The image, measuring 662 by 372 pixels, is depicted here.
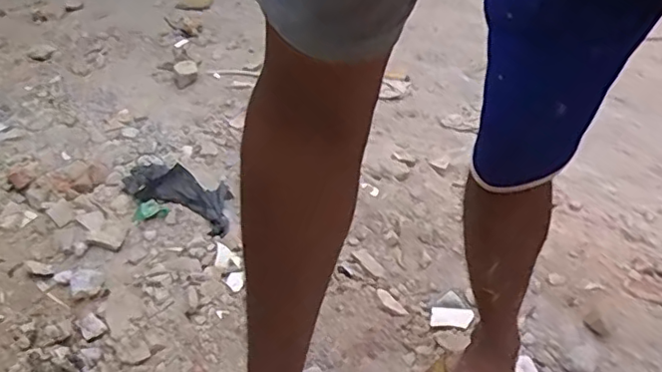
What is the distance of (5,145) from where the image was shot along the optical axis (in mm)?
1251

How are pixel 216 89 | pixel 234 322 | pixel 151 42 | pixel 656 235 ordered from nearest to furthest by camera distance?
pixel 234 322 < pixel 656 235 < pixel 216 89 < pixel 151 42

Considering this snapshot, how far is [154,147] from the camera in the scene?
1.306m

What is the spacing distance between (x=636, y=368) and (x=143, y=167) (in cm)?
99.1

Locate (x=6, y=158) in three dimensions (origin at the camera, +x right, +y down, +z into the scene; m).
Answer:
(-0.722, -0.061, 1.214)

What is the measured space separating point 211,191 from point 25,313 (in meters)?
0.415

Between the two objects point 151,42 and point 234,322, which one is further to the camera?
point 151,42

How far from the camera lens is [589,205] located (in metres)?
1.290

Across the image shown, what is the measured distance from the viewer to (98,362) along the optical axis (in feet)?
2.897

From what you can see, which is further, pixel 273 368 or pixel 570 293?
pixel 570 293

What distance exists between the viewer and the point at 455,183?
4.430 feet

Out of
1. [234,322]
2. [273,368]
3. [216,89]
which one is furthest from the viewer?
[216,89]

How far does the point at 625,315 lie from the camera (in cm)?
110.3

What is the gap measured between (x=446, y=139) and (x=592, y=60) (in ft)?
2.842

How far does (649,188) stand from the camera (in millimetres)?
1365

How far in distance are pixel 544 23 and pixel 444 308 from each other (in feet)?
1.965

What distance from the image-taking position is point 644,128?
1.516 meters

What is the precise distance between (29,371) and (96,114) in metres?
0.763

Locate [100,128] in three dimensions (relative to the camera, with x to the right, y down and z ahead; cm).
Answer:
(-57.5, -14.3, 137.9)

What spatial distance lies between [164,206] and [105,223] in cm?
11.8

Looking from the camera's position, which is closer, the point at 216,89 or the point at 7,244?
the point at 7,244

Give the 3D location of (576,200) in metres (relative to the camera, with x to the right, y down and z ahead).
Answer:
(0.518, 0.029, 1.294)

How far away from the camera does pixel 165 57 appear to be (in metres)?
1.728
